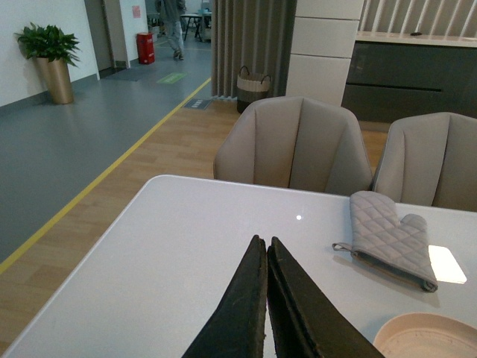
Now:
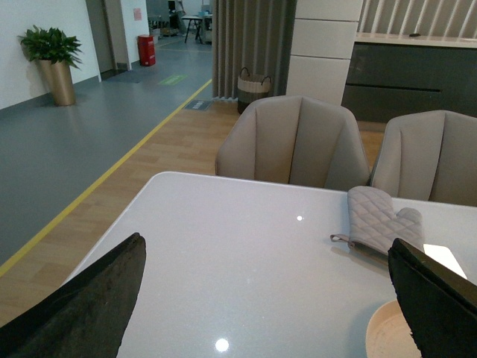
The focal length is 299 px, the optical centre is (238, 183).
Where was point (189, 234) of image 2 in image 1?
[186, 242]
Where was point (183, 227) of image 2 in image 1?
[180, 233]
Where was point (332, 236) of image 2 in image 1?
[334, 245]
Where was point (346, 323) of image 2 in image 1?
hidden
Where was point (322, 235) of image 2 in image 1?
[323, 243]
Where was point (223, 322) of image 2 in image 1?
hidden
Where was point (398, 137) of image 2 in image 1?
[401, 140]
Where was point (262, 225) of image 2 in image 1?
[262, 232]
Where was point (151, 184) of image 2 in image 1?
[147, 188]
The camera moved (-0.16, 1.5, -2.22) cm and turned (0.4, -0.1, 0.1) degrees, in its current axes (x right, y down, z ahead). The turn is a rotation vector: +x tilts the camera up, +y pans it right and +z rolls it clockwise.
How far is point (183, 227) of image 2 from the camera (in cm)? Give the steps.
Match in image 1: (180, 233)
Lens distortion: small
Corrected for the turn = (180, 233) rotated by (-0.4, 0.1, -0.1) degrees = (181, 235)
Disparity in y = 235 - 227 = 8 px, too small to triangulate
Estimated depth ~ 63.7 cm
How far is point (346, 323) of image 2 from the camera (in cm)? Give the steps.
Match in image 1: hidden, so can't triangulate
Estimated depth ~ 43.7 cm
